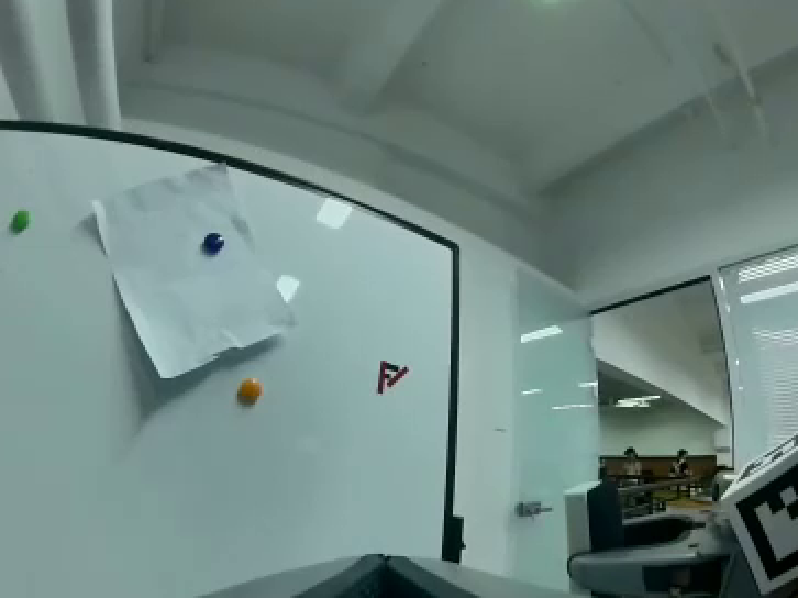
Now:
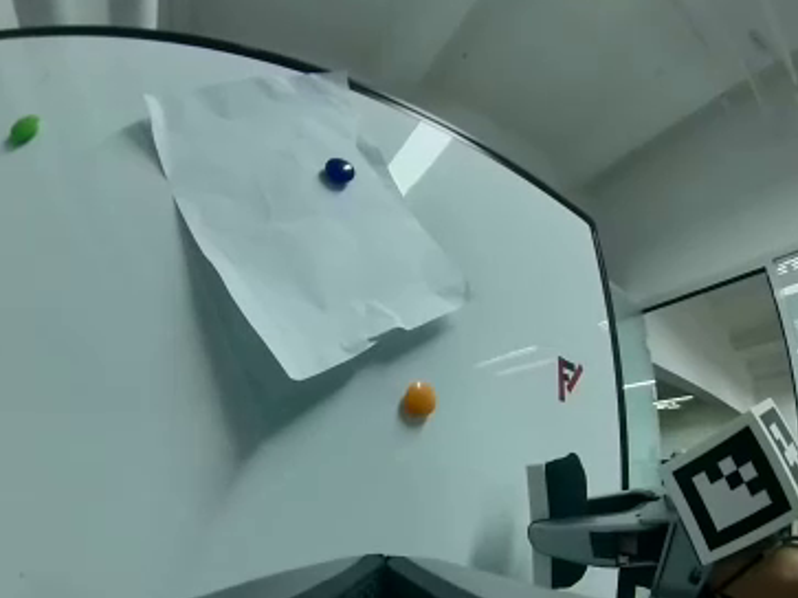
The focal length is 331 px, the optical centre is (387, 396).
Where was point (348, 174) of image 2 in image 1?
[220, 244]
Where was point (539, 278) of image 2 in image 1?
[375, 301]
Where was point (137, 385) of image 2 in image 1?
[92, 379]
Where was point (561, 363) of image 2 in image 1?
[384, 365]
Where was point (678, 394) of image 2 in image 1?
[641, 393]
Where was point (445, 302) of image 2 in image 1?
[274, 328]
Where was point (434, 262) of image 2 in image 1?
[272, 301]
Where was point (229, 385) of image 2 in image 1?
[139, 380]
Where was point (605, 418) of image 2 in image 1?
[433, 409]
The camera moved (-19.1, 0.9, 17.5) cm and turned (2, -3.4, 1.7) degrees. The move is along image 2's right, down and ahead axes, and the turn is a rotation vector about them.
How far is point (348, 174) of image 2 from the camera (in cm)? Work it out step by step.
Same point in image 1: (220, 244)
Lens distortion: too large to triangulate
Estimated depth ≈ 27.9 cm
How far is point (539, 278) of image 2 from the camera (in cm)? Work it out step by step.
Same point in image 1: (375, 301)
Lens distortion: too large to triangulate
Estimated depth ≈ 40.0 cm
